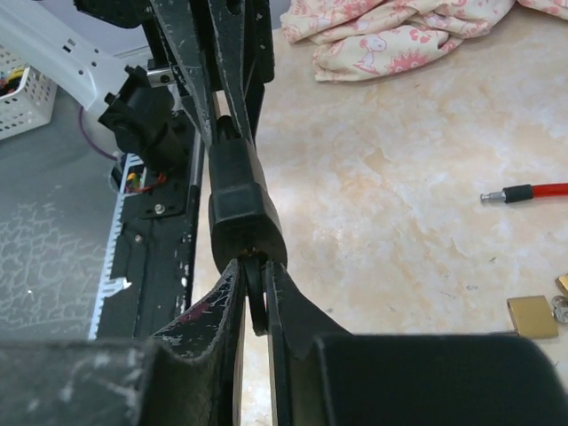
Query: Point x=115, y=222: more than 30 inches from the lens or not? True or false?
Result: False.
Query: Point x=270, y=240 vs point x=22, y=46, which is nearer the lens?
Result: Point x=270, y=240 is in front.
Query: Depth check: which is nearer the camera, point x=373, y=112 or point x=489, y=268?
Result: It looks like point x=489, y=268 is nearer.
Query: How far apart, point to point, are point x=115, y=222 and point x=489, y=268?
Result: Around 18.9 inches, point to point.
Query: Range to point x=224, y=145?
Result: Roughly 6.7 inches.
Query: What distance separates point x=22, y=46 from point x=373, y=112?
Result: About 16.8 inches, straight-line.
